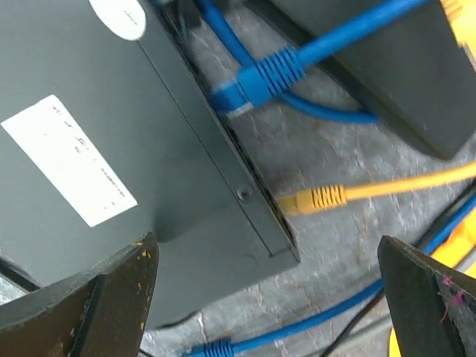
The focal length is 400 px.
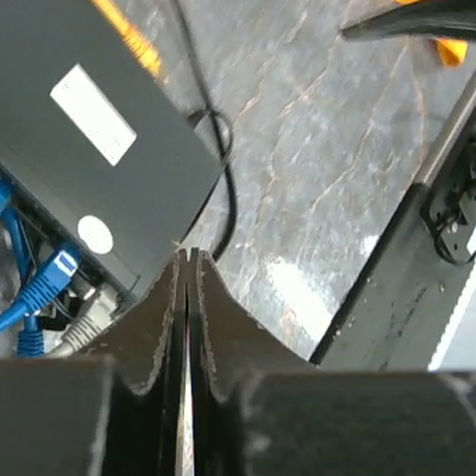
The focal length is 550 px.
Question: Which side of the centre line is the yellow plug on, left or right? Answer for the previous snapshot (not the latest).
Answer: Right.

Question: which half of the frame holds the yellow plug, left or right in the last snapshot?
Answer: Left.

